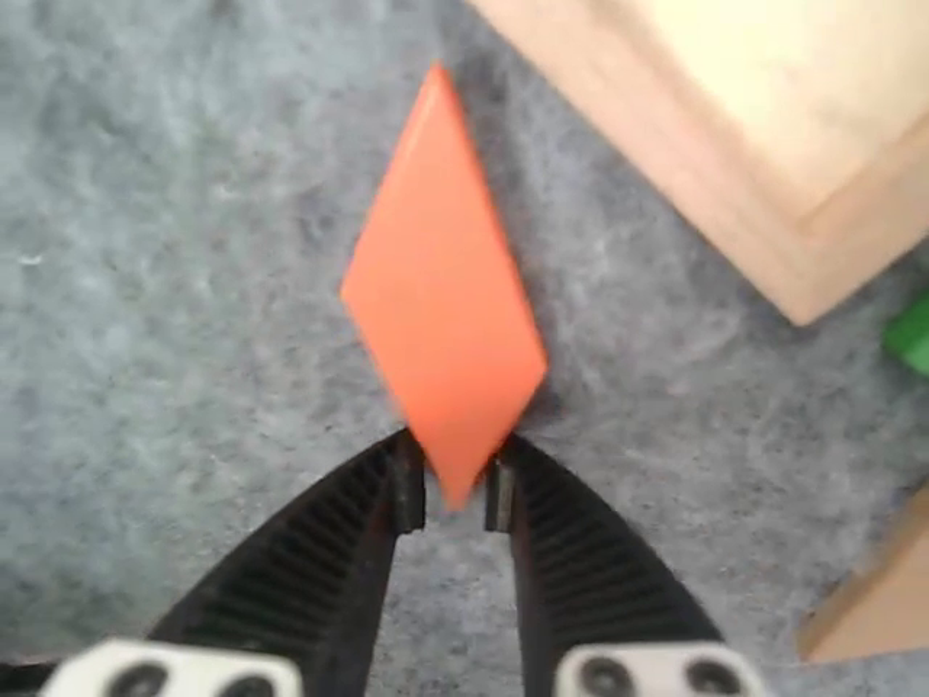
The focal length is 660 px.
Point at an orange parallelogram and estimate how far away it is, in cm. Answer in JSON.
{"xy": [443, 334], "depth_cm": 9.9}
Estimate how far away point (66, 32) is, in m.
0.089
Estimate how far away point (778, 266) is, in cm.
9.1
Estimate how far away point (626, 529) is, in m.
0.097
